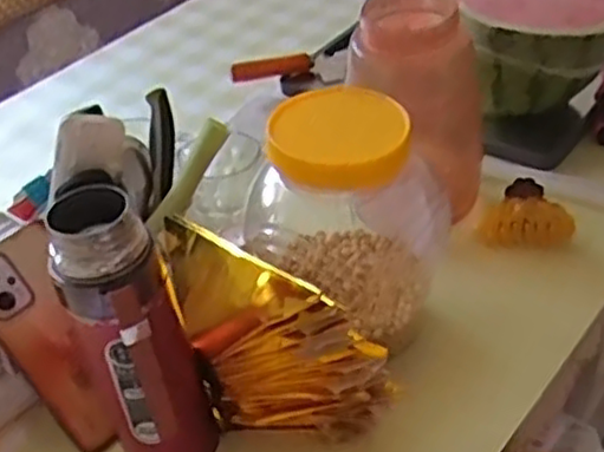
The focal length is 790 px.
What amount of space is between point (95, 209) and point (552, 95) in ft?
1.645

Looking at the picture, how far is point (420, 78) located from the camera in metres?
0.649

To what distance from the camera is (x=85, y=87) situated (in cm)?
99.2

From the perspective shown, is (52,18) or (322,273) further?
(52,18)

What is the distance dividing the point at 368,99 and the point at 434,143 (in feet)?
0.588

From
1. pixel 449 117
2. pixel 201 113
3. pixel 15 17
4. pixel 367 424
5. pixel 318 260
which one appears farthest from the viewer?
pixel 15 17

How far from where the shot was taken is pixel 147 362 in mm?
472

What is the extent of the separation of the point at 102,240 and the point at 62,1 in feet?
3.926

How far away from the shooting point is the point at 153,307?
18.50 inches

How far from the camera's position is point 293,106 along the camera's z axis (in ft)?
1.808

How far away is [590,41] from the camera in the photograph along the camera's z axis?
72.6cm

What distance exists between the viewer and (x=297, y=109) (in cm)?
55.2

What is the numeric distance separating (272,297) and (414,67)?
0.830ft

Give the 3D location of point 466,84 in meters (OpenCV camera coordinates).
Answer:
(0.135, -0.116, 0.653)

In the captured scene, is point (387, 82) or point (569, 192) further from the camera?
point (569, 192)

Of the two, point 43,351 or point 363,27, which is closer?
point 43,351

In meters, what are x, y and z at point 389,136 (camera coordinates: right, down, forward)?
(0.060, -0.061, 0.547)

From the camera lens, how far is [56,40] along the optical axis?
150.1 cm

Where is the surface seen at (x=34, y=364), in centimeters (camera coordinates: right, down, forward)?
(-19.0, 9.9, 56.4)

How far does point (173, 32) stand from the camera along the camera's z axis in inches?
42.74

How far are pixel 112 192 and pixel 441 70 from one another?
0.302 meters

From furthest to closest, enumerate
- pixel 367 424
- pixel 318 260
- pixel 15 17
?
pixel 15 17, pixel 318 260, pixel 367 424

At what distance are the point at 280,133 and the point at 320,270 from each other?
12.0cm
